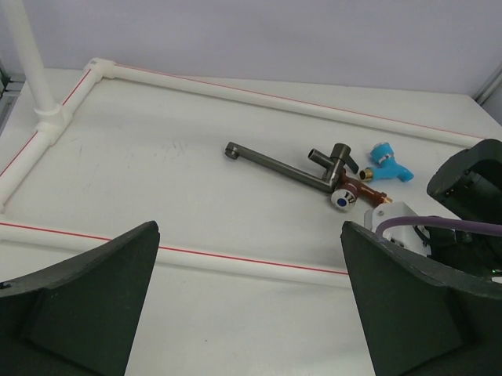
Which sideways direction should the gripper take to line up with the red-brown faucet?
Options: right | left
Answer: right
Measured directly from the gripper's fingertips, is the long dark metal tap at most 0.93 m away?
Options: No | Yes
Answer: Yes
